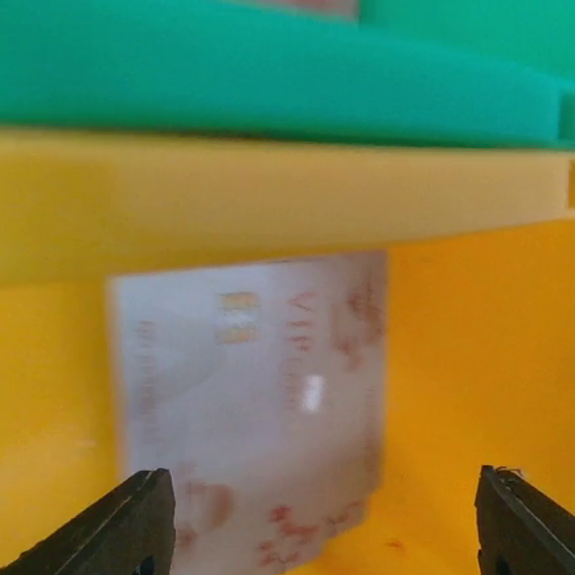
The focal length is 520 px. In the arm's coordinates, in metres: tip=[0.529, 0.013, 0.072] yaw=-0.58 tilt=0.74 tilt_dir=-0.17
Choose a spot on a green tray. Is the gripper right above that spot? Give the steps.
Green tray: pixel (479, 73)
Spot straight below the gripper: (227, 435)
Offset right in the picture ≈ 0.002 m
Offset up in the picture ≈ 0.067 m
Picture right, in the arm's axes = (cos(yaw), sin(yaw)) = (cos(-0.58), sin(-0.58)) = (0.836, -0.548)
Picture up, in the arm's axes = (-sin(yaw), cos(yaw)) = (0.548, 0.836)
Move = offset right × picture right + offset up × picture up = 0.002 × (0.836, -0.548) + 0.067 × (0.548, 0.836) = (0.038, 0.055) m
Target = tip + move = (0.529, 0.013) + (0.038, 0.055) = (0.567, 0.068) m
Length of the move = √(0.038² + 0.055²) = 0.067 m
Lined up (within 0.02 m)? 0.067 ≥ 0.02, so no
